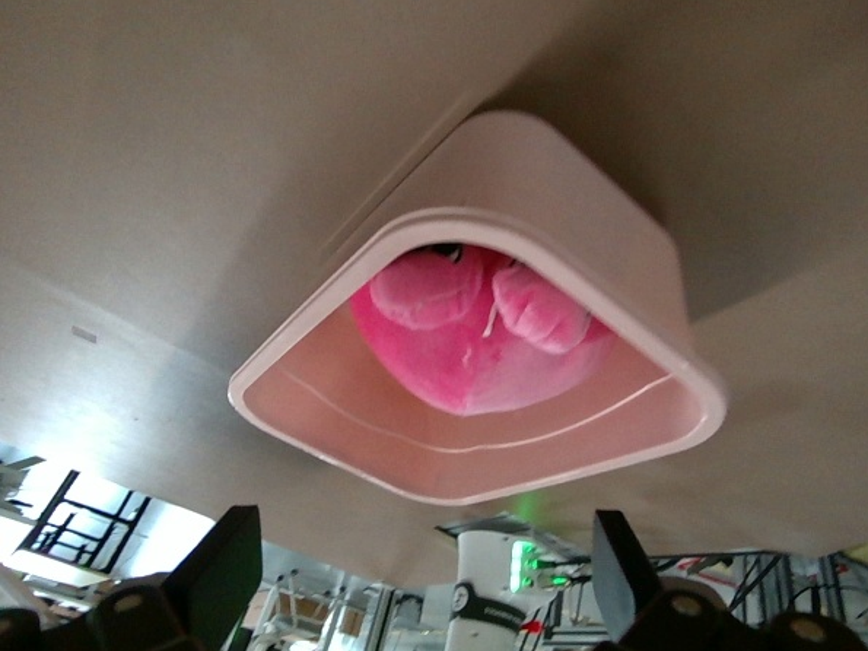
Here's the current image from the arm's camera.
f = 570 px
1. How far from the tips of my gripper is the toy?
198 mm
